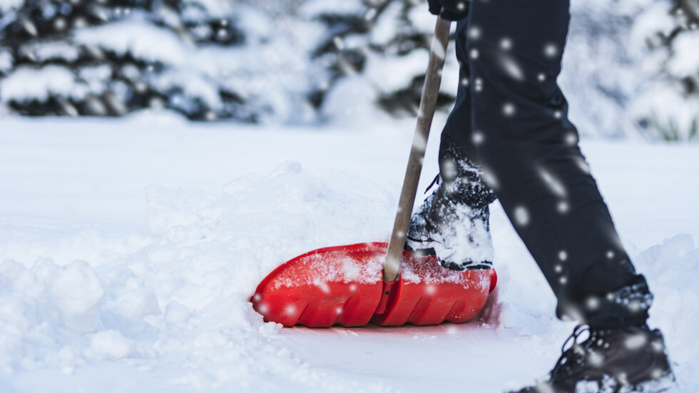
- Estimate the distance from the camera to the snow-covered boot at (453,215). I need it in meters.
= 1.90
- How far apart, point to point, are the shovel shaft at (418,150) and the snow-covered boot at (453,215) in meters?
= 0.16
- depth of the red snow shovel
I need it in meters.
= 1.94
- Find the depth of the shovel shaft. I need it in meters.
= 1.83
